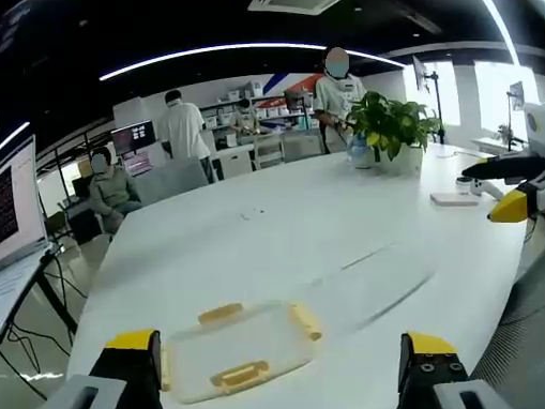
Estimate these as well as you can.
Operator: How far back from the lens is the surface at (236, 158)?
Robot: Approximately 3.107 m
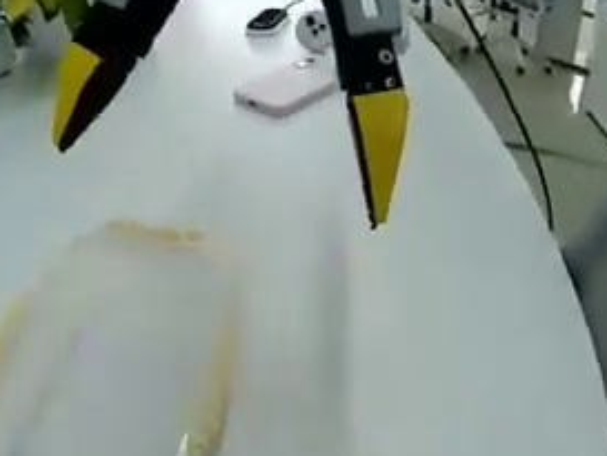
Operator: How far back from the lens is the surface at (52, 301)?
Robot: Approximately 0.295 m
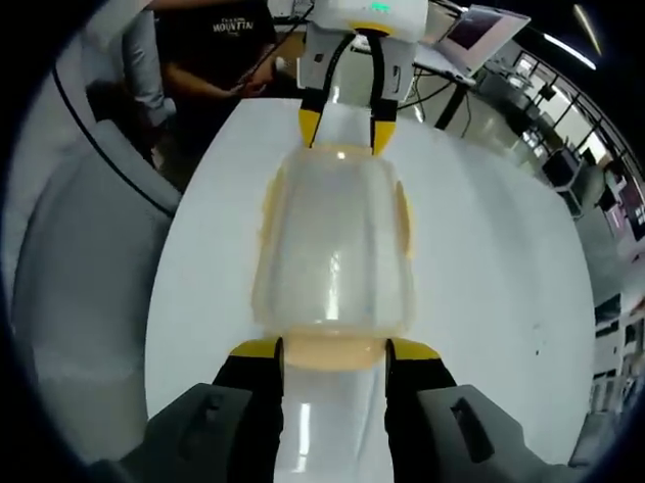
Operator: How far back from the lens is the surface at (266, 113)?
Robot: Approximately 0.355 m
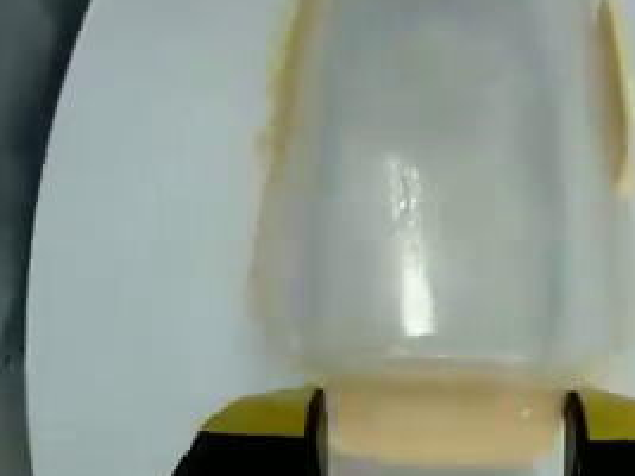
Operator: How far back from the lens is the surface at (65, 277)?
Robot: Approximately 0.228 m
